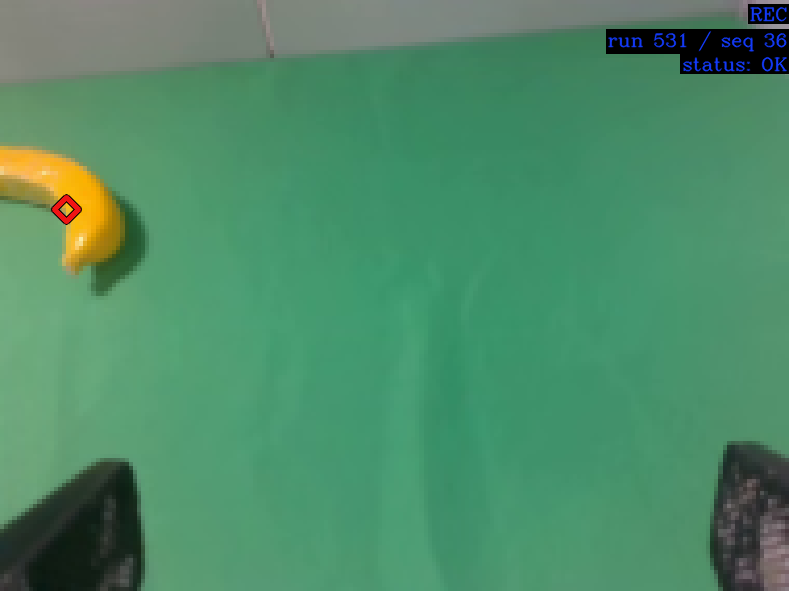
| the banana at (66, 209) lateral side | left |
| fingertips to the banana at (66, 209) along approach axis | 37 cm |
